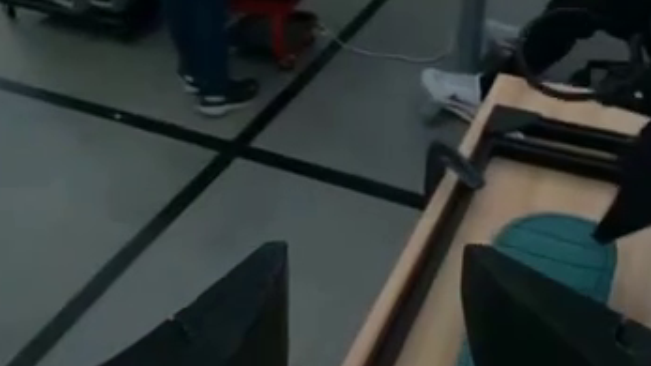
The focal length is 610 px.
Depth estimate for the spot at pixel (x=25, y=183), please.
2063 mm
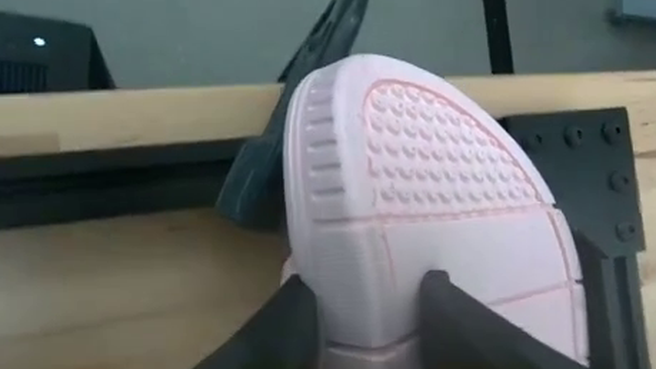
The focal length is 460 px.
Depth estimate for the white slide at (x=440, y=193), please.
115 mm
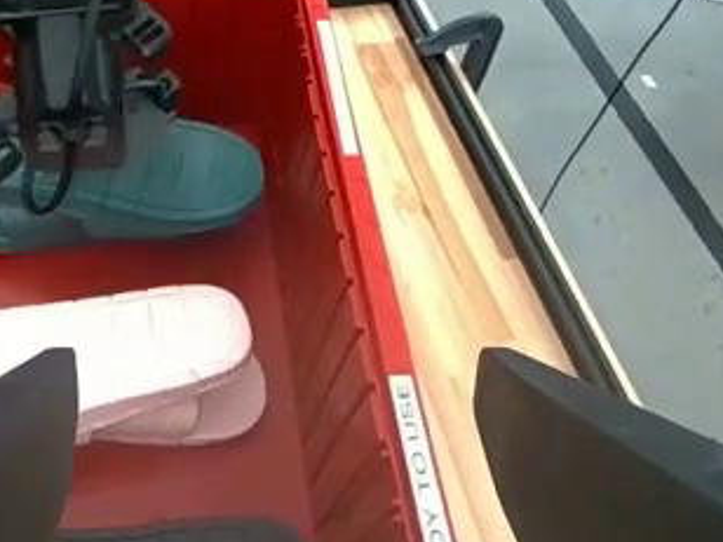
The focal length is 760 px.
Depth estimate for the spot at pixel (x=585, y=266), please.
1826 mm
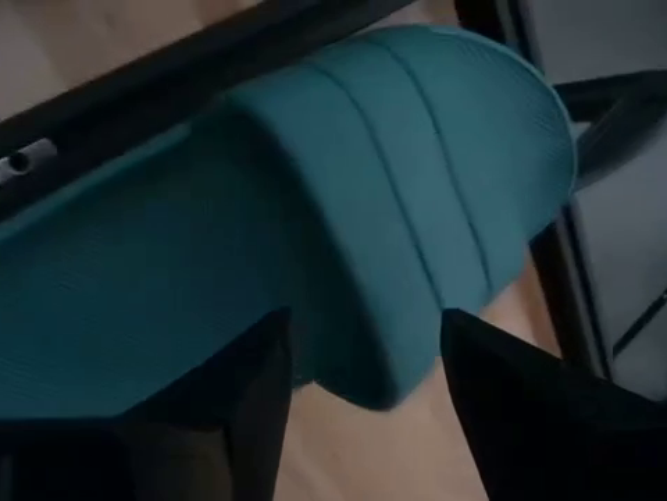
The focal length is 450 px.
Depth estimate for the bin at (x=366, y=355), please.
122 mm
